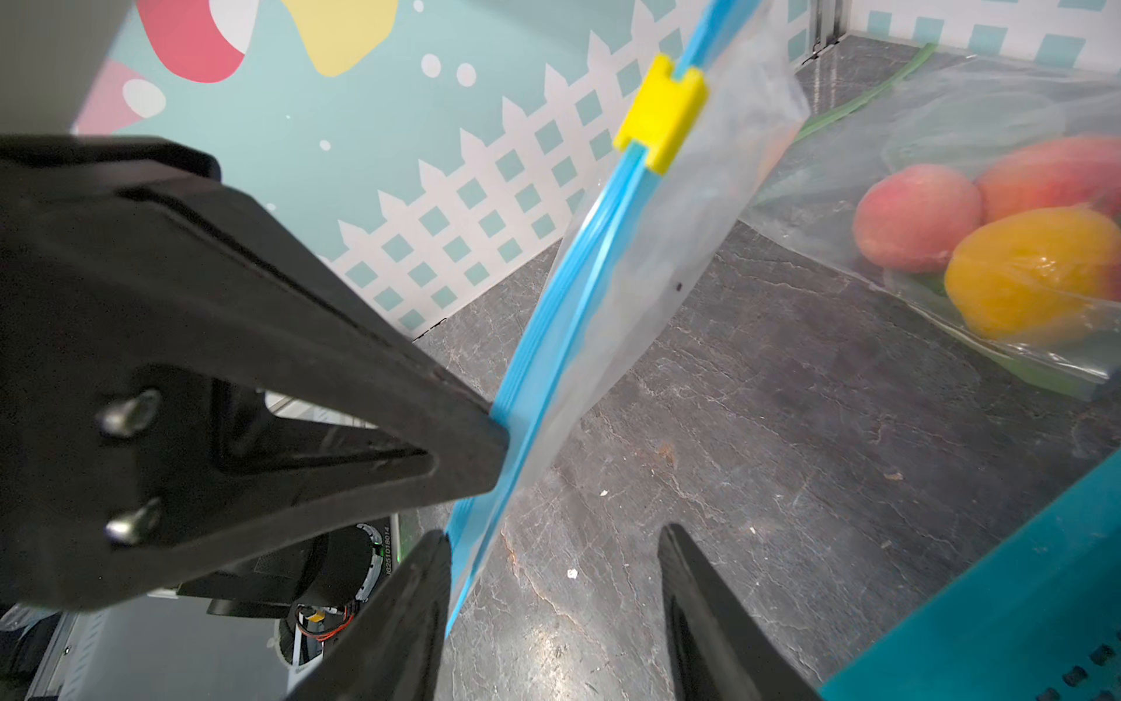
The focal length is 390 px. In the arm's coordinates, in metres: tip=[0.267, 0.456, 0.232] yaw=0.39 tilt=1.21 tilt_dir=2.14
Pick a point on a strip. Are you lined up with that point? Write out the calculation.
Strip: at (546, 339)
Going straight down, the gripper lands at: (697, 646)
Offset right in the picture ≈ 0.015 m (measured parallel to the ground, though from here the point appears left of the landing spot)
Offset up in the picture ≈ 0.032 m
Picture right, in the arm's axes = (cos(yaw), sin(yaw)) = (cos(0.39), sin(0.39)) = (0.925, 0.380)
Picture up, in the arm's axes = (-sin(yaw), cos(yaw)) = (-0.380, 0.925)
Move = offset right * picture right + offset up * picture up = 0.015 * (0.925, 0.380) + 0.032 * (-0.380, 0.925) = (0.002, 0.035) m
New position = tip + move = (0.267, 0.456) + (0.002, 0.035) = (0.269, 0.491) m
Distance to move = sqrt(0.002^2 + 0.035^2) = 0.035 m
Lined up (within 0.02 m)? 0.035 >= 0.02, so no
